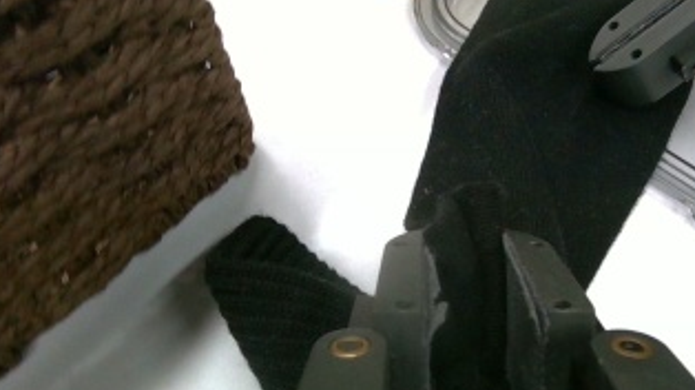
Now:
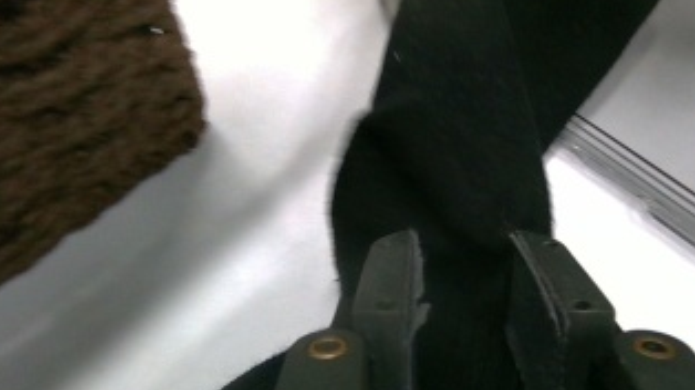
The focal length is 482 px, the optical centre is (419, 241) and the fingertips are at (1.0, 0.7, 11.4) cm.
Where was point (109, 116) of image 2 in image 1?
[168, 148]
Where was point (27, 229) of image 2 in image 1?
[99, 256]
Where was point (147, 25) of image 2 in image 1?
[200, 63]
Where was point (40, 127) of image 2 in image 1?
[110, 164]
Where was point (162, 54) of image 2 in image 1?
[214, 87]
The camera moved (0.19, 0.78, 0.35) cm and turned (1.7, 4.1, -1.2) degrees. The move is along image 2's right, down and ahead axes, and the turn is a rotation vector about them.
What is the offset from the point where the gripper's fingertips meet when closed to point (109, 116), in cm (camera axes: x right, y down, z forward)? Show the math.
In image 1: (168, 148)
Lens distortion: small
Corrected for the turn = (168, 148) rotated by (-1.7, -4.1, 1.2) degrees = (126, 153)
Disparity in y = 153 − 116 = 37 px
Pixels from centre = 153 − 241 = -88 px
Depth = (focal length × move down − pixels from centre × move ahead) / disparity = (482 × 0.78 − (-88) × 0.35) / 37 = (375.96 − (-30.8)) / 37 = 406.76 / 37 = 11.0 cm
Right of the camera = (x − centre x) × depth / focal length = (109 − 419) × 11.0 / 482 = -7.1 cm
Down from the camera = (y − centre y) × depth / focal length = (116 − 241) × 11.0 / 482 = -2.9 cm
Offset = (right, down, depth) − fingertips = (-7.1, -2.9, 11.0) − (1.0, 0.7, 11.4) = (-8.1, -3.6, -0.4) cm
Would closing now pinch that exact spot? no
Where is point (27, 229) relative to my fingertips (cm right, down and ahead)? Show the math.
In image 1: (99, 256)
Lens distortion: small
Corrected for the turn = (99, 256) rotated by (-1.7, -4.1, 1.2) degrees = (46, 264)
Disparity in y = 264 − 229 = 35 px
Pixels from centre = 264 − 241 = 23 px
Depth = (focal length × move down − pixels from centre × move ahead) / disparity = (482 × 0.78 − 23 × 0.35) / 35 = (375.96 − 8.05) / 35 = 367.91 / 35 = 10.5 cm
Right of the camera = (x − centre x) × depth / focal length = (27 − 419) × 10.5 / 482 = -8.5 cm
Down from the camera = (y − centre y) × depth / focal length = (229 − 241) × 10.5 / 482 = -0.3 cm
Offset = (right, down, depth) − fingertips = (-8.5, -0.3, 10.5) − (1.0, 0.7, 11.4) = (-9.5, -1.0, -0.9) cm
Would closing now pinch that exact spot? no
